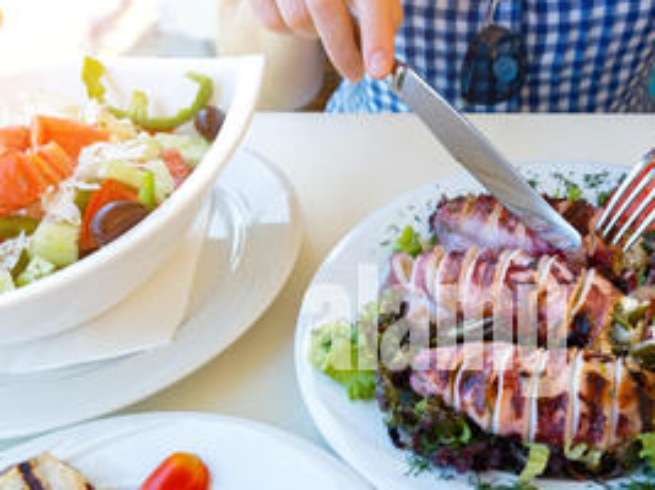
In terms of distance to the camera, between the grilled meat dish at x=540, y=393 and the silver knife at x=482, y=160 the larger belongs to the silver knife.
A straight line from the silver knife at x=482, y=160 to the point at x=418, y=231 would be 67 millimetres long.
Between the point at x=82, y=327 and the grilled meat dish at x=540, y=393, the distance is 255 millimetres.
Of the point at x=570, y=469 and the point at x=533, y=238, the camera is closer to the point at x=570, y=469.
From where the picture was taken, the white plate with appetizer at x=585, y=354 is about 503 millimetres away.
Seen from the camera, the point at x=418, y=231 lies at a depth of 619 millimetres.
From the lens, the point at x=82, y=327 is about 561 millimetres away.
